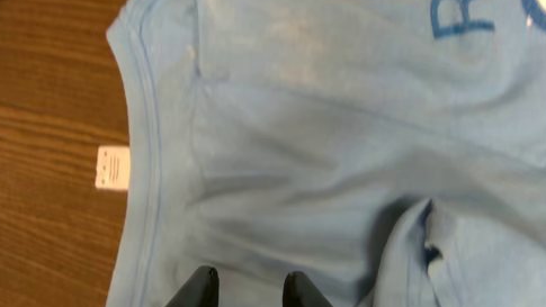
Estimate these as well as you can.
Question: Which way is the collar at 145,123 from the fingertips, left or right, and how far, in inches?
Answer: The sideways correction needed to align the end effector with the collar at 145,123 is 2.5 in to the left.

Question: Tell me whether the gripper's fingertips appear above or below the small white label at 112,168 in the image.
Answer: The gripper's fingertips appear below the small white label at 112,168 in the image.

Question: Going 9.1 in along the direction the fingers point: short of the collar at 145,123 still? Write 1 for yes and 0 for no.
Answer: 0

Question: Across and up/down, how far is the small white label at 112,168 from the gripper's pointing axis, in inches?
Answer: Aligning the claw with the small white label at 112,168 in the gripper's own frame takes 3.4 in to the left and 1.3 in down.

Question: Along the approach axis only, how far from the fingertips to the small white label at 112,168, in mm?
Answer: The forward offset of the small white label at 112,168 from the gripper's fingertips along the tool axis is 129 mm.

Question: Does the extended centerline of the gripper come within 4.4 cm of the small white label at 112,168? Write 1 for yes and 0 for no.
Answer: 0

